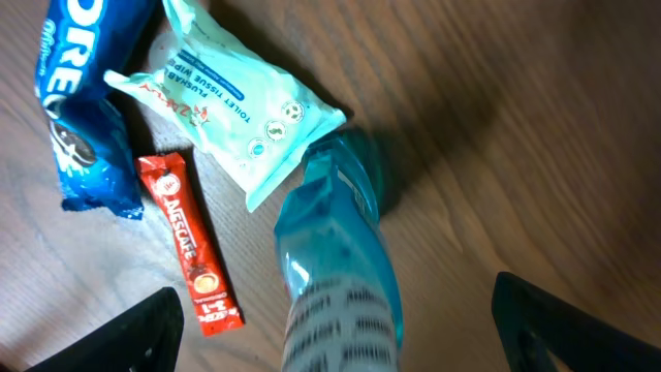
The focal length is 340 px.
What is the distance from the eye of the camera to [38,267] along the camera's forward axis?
271mm

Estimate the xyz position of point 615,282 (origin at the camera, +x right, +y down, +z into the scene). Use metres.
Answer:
(0.224, 0.076, 0.259)

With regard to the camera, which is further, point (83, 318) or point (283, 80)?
point (83, 318)

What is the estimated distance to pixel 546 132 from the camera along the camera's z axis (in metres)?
0.23

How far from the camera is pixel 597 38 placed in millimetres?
206

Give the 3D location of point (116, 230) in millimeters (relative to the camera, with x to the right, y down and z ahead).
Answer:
(-164, 36, 258)

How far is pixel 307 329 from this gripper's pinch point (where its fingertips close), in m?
0.01

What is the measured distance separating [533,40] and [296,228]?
19.9cm

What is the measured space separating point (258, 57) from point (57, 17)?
0.364 feet

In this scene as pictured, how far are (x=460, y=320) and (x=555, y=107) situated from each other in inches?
6.93

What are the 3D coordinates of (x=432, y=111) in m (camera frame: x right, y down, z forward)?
(0.069, -0.049, 0.222)

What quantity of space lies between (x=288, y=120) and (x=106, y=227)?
172 mm

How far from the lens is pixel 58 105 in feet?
0.62

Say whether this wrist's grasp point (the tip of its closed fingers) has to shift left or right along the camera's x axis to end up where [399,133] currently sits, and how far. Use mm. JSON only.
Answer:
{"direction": "right", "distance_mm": 49}

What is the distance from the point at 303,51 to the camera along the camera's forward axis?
0.21 meters

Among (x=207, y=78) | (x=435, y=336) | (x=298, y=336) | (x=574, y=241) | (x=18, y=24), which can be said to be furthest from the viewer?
(x=435, y=336)

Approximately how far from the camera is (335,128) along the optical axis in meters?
0.23

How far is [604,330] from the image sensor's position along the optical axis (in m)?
0.06

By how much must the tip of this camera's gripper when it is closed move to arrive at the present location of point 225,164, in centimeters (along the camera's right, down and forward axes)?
(-6.3, -4.7, 11.2)

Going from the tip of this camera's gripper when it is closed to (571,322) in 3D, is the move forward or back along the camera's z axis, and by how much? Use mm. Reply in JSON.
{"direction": "back", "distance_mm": 29}

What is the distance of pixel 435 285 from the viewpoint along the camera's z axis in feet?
0.86

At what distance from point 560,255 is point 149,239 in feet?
1.04

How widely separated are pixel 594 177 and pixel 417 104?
0.14 m

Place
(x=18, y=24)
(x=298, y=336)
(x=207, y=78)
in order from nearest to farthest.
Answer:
(x=298, y=336)
(x=207, y=78)
(x=18, y=24)

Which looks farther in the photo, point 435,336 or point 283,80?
point 435,336

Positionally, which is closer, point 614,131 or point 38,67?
point 38,67

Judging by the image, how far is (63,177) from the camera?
22.4cm
